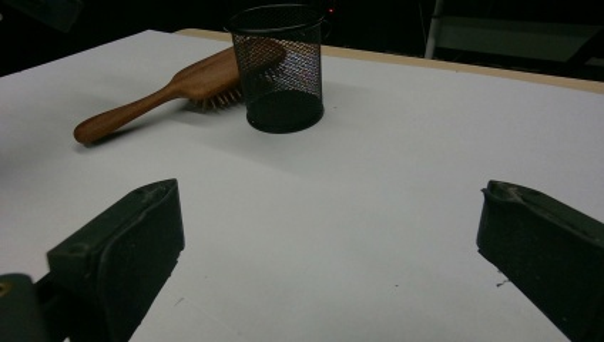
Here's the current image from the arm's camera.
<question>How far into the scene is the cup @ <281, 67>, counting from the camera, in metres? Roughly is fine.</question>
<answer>0.26 m.</answer>
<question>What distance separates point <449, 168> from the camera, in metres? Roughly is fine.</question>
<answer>0.25 m.</answer>
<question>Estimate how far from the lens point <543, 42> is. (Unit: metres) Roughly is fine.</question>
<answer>1.28 m.</answer>
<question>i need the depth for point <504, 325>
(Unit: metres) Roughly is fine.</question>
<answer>0.15 m.</answer>
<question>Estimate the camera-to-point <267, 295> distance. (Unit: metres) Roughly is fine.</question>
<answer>0.18 m.</answer>
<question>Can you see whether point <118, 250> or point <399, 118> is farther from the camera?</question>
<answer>Point <399, 118>.</answer>
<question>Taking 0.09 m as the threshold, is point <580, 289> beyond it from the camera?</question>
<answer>No.</answer>
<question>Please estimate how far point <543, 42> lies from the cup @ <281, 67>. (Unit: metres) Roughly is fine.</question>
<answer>1.52 m.</answer>
